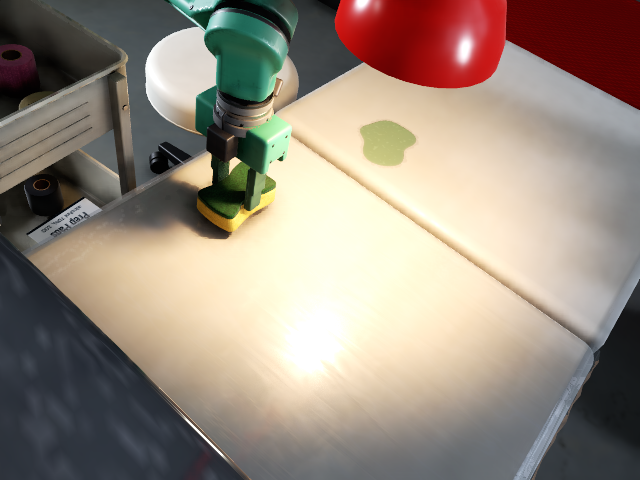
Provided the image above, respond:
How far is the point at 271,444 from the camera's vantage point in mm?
591

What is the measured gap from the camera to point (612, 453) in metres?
1.35

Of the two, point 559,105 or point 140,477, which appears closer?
point 140,477

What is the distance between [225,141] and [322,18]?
1.96 m

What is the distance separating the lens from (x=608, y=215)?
928mm

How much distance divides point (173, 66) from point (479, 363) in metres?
0.86

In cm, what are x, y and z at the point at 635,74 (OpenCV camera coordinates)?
(69.3, -36.3, 124.9)

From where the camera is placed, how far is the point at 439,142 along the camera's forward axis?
0.97 metres

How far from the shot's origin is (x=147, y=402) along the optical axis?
0.46 metres

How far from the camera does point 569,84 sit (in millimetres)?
1177

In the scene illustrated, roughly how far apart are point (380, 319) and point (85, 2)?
201.5cm

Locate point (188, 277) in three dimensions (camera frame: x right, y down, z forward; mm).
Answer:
(-163, 46, 705)

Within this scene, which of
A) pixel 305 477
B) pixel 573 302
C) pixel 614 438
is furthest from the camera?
pixel 614 438

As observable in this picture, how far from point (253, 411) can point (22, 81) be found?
21.07 inches

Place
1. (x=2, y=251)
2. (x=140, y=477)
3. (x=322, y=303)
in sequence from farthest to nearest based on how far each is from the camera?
(x=322, y=303), (x=2, y=251), (x=140, y=477)

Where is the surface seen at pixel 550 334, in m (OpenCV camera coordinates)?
(0.304, 0.124, 0.749)

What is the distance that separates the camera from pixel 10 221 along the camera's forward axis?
0.95 metres

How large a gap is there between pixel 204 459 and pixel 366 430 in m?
0.23

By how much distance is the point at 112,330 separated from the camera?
0.64 meters

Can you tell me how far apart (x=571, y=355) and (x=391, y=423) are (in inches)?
10.70

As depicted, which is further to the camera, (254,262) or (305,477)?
(254,262)

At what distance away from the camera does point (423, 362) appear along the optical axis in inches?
27.06

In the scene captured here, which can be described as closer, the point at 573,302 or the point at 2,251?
the point at 2,251
